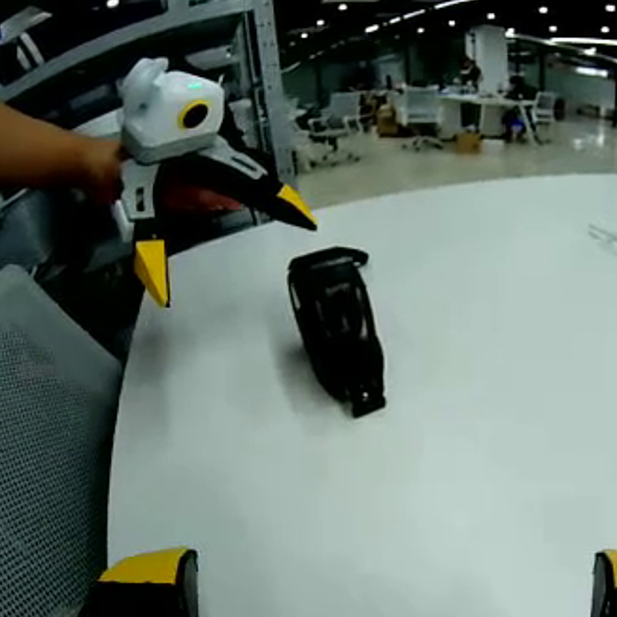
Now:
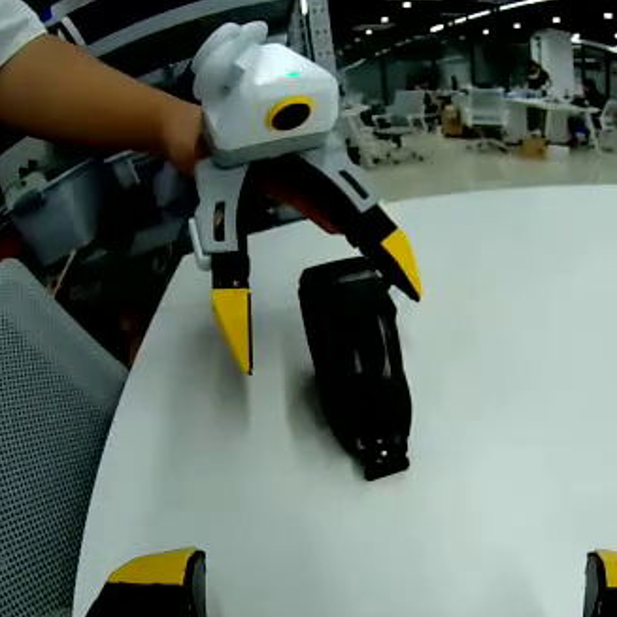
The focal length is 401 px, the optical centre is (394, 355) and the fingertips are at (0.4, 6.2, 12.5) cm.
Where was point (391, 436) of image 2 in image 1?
[370, 381]
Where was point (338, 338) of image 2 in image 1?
[324, 309]
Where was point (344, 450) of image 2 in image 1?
[332, 397]
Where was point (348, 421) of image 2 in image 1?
[336, 372]
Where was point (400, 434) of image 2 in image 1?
[377, 379]
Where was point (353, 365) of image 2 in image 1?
[341, 325]
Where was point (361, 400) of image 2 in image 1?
[345, 356]
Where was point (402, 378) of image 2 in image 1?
[375, 337]
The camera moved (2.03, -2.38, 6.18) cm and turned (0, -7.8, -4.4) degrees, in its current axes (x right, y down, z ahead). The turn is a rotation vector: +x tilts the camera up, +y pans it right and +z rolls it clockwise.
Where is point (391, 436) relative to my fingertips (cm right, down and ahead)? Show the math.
Match in image 1: (370, 381)
Lens distortion: small
Corrected for the turn = (370, 381) rotated by (0, 7.8, 4.4) degrees = (423, 381)
Disparity in y = 381 - 436 = -55 px
Pixels from centre = 381 - 355 = 26 px
Depth = (focal length * move down - pixels from centre * move ahead) / disparity = (401 * (-2.38) - 26 * 6.18) / (-55) = (-954.38 - 160.68) / (-55) = -1115.06 / (-55) = 20.3 cm
Right of the camera = (x - centre x) * depth / focal length = (391 - 394) * 20.3 / 401 = -0.2 cm
Down from the camera = (y - centre y) * depth / focal length = (436 - 355) * 20.3 / 401 = 4.1 cm
Offset = (right, down, depth) - fingertips = (-0.2, 4.1, 20.3) - (0.4, 6.2, 12.5) = (-0.6, -2.1, 7.8) cm
Between the fingers? no
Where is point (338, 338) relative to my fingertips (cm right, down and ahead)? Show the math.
Match in image 1: (324, 309)
Lens distortion: small
Corrected for the turn = (324, 309) rotated by (0, 7.8, 4.4) degrees = (383, 307)
Disparity in x = 383 - 338 = 45 px
Pixels from centre = 383 - 394 = -11 px
Depth = (focal length * move right - pixels from centre * move ahead) / disparity = (401 * 2.03 - (-11) * 6.18) / 45 = (814.03 - (-67.98)) / 45 = 882.01 / 45 = 19.6 cm
Right of the camera = (x - centre x) * depth / focal length = (338 - 394) * 19.6 / 401 = -2.7 cm
Down from the camera = (y - centre y) * depth / focal length = (338 - 355) * 19.6 / 401 = -0.8 cm
Offset = (right, down, depth) - fingertips = (-2.7, -0.8, 19.6) - (0.4, 6.2, 12.5) = (-3.1, -7.0, 7.1) cm
Between the fingers? no
